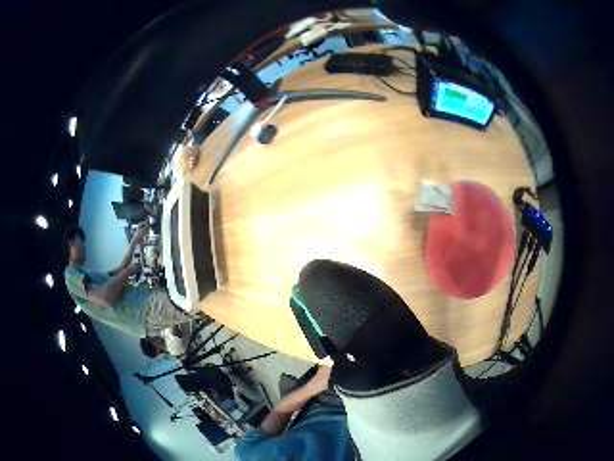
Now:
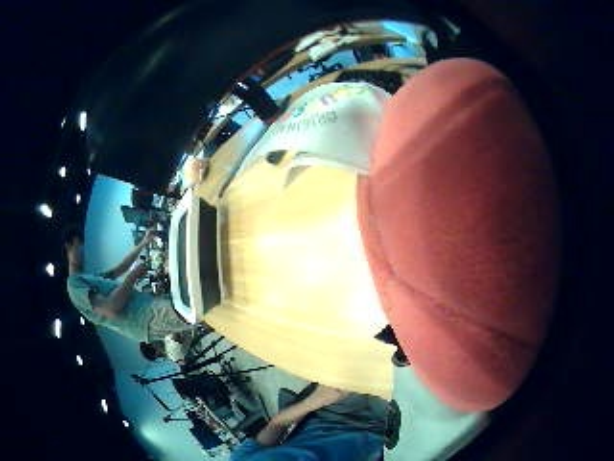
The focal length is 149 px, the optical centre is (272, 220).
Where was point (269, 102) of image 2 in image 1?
[259, 86]
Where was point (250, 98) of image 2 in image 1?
[240, 83]
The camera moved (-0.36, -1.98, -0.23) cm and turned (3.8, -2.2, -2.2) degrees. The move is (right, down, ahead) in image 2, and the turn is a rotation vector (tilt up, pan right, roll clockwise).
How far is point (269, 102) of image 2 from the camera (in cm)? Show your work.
Match in image 1: (259, 86)
Lens distortion: too large to triangulate
Depth ≈ 28.8 cm
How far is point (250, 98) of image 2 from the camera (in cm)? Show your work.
Match in image 1: (240, 83)
Lens distortion: too large to triangulate
Depth ≈ 26.9 cm
